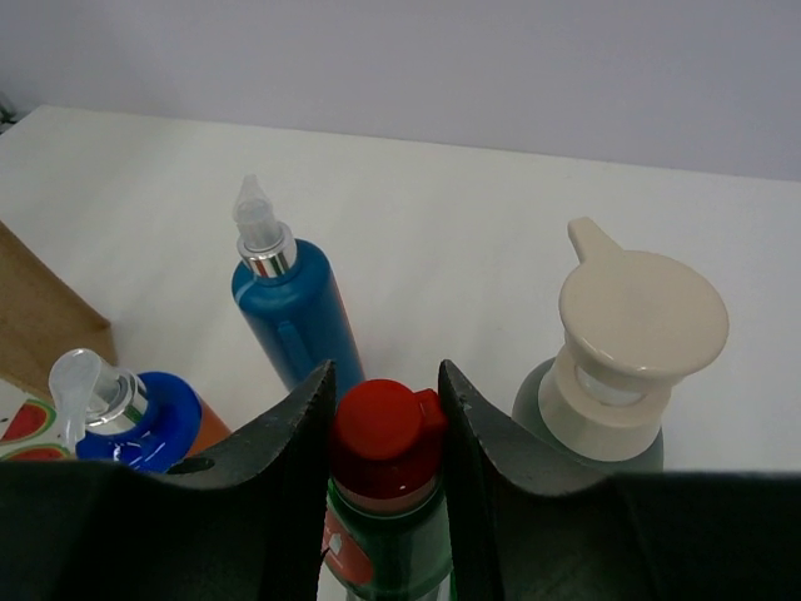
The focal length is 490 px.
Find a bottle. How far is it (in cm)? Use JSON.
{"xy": [284, 291], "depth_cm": 25.8}
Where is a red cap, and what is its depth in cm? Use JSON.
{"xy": [391, 426], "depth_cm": 11.4}
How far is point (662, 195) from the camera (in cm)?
46.8
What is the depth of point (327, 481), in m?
0.12
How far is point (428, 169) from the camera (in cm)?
52.9
